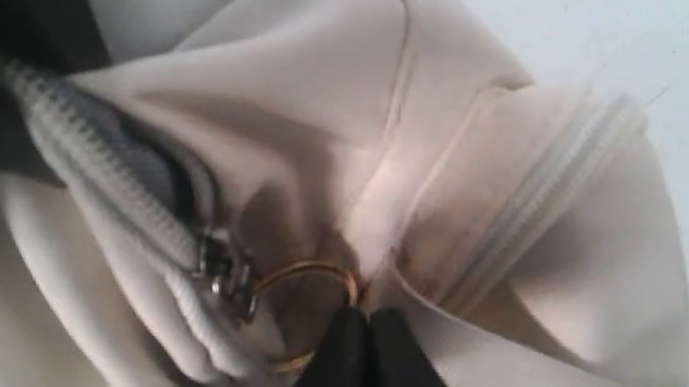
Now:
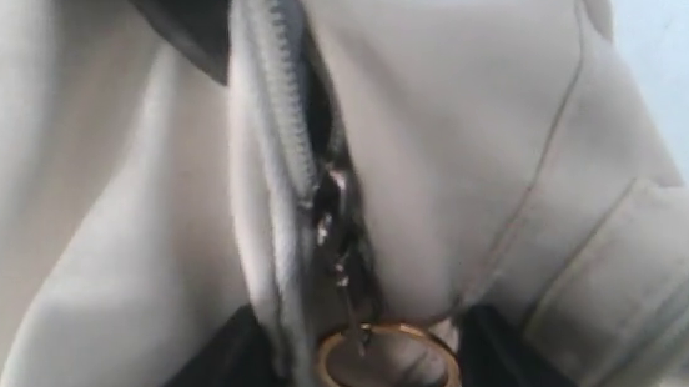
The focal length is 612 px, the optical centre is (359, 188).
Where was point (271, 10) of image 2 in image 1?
moved
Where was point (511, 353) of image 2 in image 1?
on the gripper
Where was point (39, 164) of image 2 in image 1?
out of view
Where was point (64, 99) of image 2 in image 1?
out of view
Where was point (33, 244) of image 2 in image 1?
out of view
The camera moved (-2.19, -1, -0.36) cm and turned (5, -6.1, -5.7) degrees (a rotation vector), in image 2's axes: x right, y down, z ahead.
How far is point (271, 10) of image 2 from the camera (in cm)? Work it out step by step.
In image 1: it moved, so can't triangulate
Estimated depth ≈ 10.0 cm
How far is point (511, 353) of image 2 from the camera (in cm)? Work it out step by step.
In image 1: it moves with the camera, so can't triangulate
Estimated depth ≈ 9.9 cm
